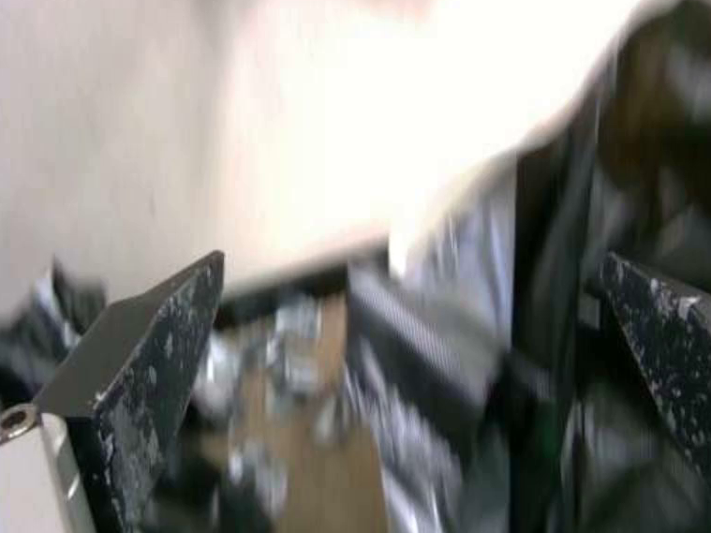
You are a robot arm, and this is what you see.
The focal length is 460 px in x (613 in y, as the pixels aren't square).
* **point (403,25) distance from viewpoint:** 19.3 inches
* **point (332,472) range from camera:** 19.5 inches
* **depth at point (549,91):** 23.4 inches
* **camera range to point (255,516):** 17.7 inches
* **measured distance point (255,516) to point (37,205):** 12.5 inches
* **point (283,28) depth from viewpoint:** 17.8 inches
* **point (37,205) z-depth:** 18.2 inches
